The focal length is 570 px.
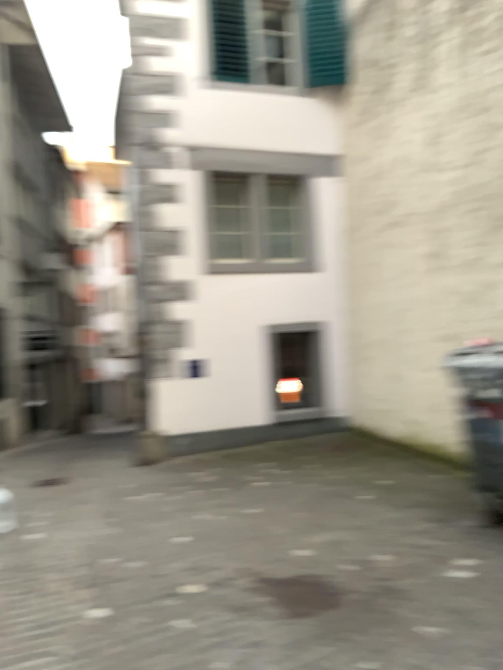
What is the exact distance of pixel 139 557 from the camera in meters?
4.20

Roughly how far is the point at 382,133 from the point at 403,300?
75cm

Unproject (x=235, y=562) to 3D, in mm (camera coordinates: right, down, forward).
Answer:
(-115, 1574, 3881)

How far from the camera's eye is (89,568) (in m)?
4.11

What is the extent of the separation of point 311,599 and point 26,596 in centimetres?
194

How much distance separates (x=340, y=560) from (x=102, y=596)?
5.09ft

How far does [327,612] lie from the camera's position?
3061 millimetres

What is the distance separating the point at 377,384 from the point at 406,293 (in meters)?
0.49

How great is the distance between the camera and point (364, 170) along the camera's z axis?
2.59 metres

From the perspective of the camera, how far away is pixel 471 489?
4582 millimetres

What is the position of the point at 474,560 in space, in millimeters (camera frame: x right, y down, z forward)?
(1365, 1400, 3490)

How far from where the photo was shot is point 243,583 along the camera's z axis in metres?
3.54

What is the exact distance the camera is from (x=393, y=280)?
76.1 inches

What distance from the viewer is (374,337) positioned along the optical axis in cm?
221

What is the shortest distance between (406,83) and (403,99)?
7 centimetres

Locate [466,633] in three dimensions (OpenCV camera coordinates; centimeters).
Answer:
(102, 143, 270)

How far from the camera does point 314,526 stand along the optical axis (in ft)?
14.6
